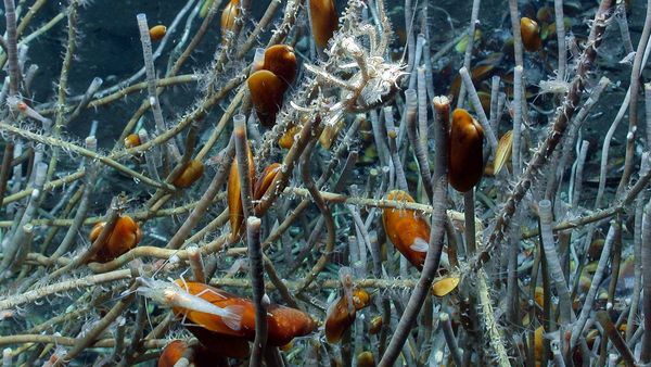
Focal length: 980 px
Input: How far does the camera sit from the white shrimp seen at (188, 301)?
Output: approx. 50.9 centimeters
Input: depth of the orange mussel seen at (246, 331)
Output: approx. 50.9 centimeters
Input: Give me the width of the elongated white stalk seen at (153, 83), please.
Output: approx. 0.8 centimeters
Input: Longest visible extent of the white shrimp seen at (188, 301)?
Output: approx. 5.8 centimeters
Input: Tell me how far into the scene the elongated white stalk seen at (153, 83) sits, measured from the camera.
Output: approx. 74.0 centimeters
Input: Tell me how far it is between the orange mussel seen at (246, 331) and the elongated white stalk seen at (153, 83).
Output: approx. 29.1 centimeters
